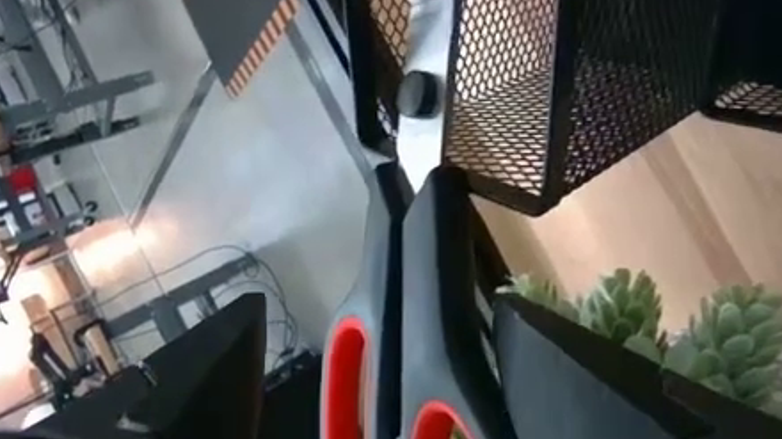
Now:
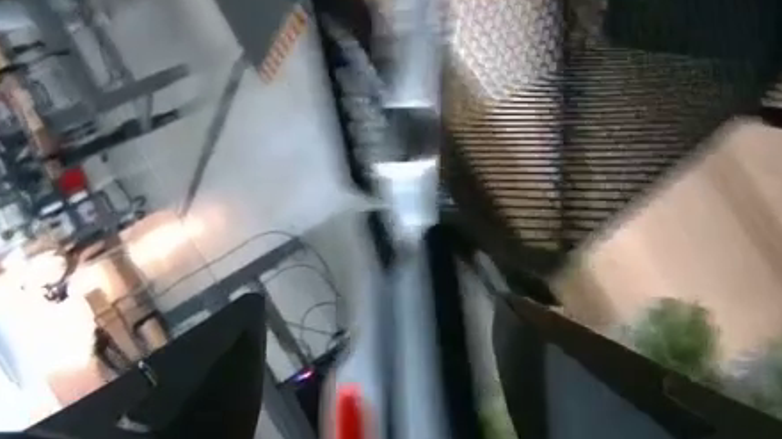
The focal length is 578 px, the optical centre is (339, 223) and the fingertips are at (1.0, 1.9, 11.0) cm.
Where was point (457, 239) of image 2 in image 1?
[463, 182]
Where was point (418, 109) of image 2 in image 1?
[435, 75]
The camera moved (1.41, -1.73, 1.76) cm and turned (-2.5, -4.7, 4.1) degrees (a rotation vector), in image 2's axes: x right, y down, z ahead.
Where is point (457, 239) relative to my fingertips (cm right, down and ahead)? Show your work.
Same point in image 1: (463, 182)
Lens distortion: small
Without the rotation = (463, 182) rotated by (2.5, 4.7, -4.1) degrees = (510, 145)
Parallax in y = 145 - 239 = -94 px
Pixels from centre = 145 - 223 = -78 px
Depth = (focal length * move down - pixels from centre * move ahead) / parallax = (578 * (-1.73) - (-78) * 1.76) / (-94) = (-999.94 - (-137.28)) / (-94) = -862.66 / (-94) = 9.2 cm
Right of the camera = (x - centre x) * depth / focal length = (457 - 339) * 9.2 / 578 = 1.9 cm
Down from the camera = (y - centre y) * depth / focal length = (239 - 223) * 9.2 / 578 = 0.3 cm
From the fingertips = (right, down, depth) - fingertips = (1.9, 0.3, 9.2) - (1.0, 1.9, 11.0) = (0.9, -1.6, -1.8) cm
Between the fingers? no
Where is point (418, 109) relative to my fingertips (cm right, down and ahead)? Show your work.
Same point in image 1: (435, 75)
Lens distortion: small
Without the rotation = (435, 75) rotated by (2.5, 4.7, -4.1) degrees = (474, 37)
Parallax in y = 37 - 109 = -72 px
Pixels from centre = 37 - 223 = -186 px
Depth = (focal length * move down - pixels from centre * move ahead) / parallax = (578 * (-1.73) - (-186) * 1.76) / (-72) = (-999.94 - (-327.36)) / (-72) = -672.58 / (-72) = 9.3 cm
Right of the camera = (x - centre x) * depth / focal length = (418 - 339) * 9.3 / 578 = 1.3 cm
Down from the camera = (y - centre y) * depth / focal length = (109 - 223) * 9.3 / 578 = -1.8 cm
From the fingertips = (right, down, depth) - fingertips = (1.3, -1.8, 9.3) - (1.0, 1.9, 11.0) = (0.3, -3.7, -1.7) cm
Between the fingers? no
